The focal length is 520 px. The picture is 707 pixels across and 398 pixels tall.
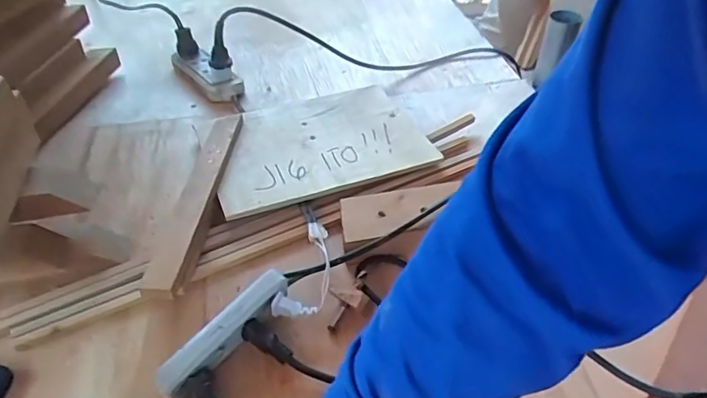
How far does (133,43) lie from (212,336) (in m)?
0.65

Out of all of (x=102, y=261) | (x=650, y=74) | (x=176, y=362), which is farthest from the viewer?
(x=102, y=261)

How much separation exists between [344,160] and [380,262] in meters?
0.15

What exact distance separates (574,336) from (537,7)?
1.51 meters

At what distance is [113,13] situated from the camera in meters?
0.94

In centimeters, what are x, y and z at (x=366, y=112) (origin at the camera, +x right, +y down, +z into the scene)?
(2.0, -12.6, 75.5)

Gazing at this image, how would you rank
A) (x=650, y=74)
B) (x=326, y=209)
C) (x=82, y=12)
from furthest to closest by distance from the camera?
(x=82, y=12), (x=326, y=209), (x=650, y=74)

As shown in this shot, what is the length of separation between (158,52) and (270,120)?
0.29 metres

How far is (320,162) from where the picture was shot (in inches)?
25.61

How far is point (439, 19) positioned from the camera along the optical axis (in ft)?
3.25

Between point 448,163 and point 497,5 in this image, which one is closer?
point 448,163

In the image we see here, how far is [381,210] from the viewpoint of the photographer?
1.884 ft

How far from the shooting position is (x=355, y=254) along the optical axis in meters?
0.54

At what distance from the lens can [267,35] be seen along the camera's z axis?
91.8cm

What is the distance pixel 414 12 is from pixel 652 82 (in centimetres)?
91.3

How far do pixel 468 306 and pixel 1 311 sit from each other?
1.581 feet

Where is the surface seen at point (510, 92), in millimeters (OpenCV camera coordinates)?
(248, -168, 814)

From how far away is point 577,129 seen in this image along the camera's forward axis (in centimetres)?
21.8

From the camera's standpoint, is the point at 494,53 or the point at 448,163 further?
the point at 494,53

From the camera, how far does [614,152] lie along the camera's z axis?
0.21m

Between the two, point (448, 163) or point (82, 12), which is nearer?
point (448, 163)

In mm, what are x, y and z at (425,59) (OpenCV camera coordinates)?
(122, -237, 876)

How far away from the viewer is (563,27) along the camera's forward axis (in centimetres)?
76.6
